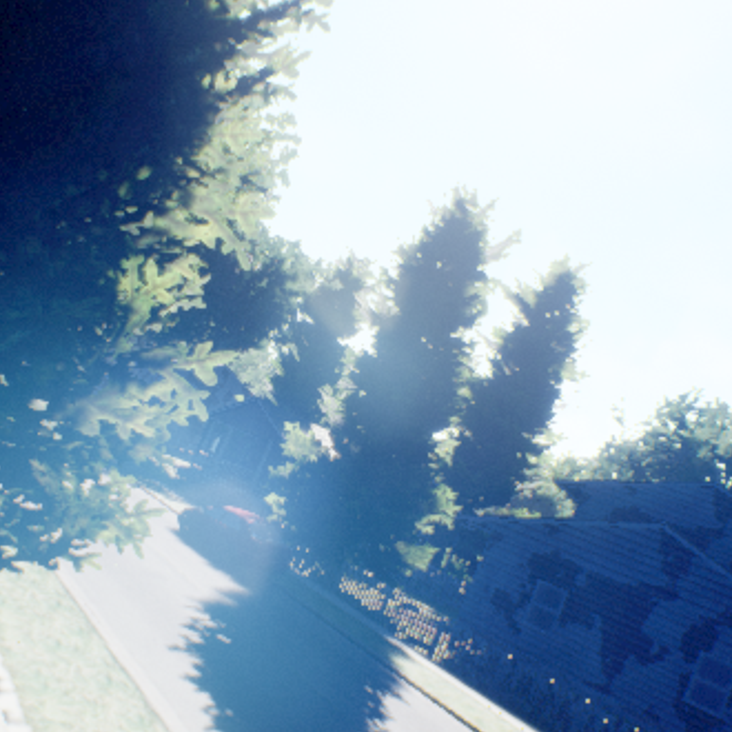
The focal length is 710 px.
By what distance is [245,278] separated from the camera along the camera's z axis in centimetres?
5361

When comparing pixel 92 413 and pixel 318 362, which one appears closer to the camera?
pixel 92 413

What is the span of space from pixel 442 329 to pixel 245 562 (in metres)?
11.4

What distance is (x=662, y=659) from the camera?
2218 centimetres

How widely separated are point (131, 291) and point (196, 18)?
128 inches

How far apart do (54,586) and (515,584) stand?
16.9m

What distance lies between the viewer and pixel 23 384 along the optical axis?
26.2 feet

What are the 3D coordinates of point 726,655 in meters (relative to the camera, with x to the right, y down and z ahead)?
(10.42, 8.55, 21.57)

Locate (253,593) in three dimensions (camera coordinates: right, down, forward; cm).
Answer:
(-325, 652, 1969)

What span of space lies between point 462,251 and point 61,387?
20.6 meters

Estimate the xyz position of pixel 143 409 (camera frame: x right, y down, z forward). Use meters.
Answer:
(-3.36, 0.67, 10.30)

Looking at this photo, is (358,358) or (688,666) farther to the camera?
(358,358)

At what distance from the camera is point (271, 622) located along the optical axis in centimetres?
1722

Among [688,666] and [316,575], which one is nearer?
[688,666]

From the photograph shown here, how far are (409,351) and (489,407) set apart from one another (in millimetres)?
25844

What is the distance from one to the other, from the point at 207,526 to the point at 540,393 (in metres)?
33.8

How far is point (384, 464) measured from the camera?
2539 centimetres

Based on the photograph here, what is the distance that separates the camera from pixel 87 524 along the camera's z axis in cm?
729

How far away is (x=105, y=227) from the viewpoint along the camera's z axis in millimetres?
9333

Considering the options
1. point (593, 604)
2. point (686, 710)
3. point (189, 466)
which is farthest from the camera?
point (189, 466)

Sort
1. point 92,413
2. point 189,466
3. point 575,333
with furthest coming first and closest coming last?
point 189,466
point 575,333
point 92,413

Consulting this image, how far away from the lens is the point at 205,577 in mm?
18856

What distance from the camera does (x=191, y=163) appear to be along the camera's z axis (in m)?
8.77
